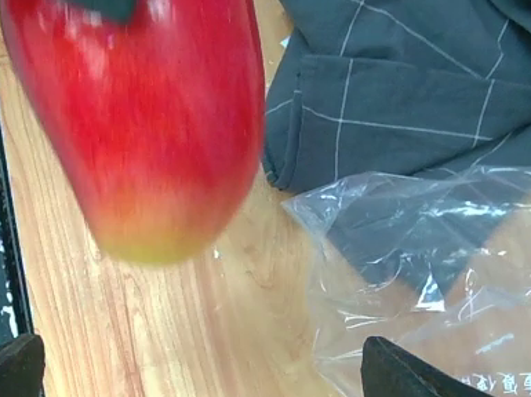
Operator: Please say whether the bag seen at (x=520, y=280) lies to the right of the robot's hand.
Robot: Yes.
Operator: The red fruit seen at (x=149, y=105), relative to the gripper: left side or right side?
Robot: Left.
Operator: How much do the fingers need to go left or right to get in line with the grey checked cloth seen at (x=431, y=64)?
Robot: 5.5 inches to the right.
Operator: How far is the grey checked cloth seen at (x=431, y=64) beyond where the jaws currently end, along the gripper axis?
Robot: ~9.6 inches.
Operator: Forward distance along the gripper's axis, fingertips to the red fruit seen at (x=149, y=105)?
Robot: ~1.1 inches.
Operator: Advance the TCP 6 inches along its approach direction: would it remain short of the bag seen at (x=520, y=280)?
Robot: No.
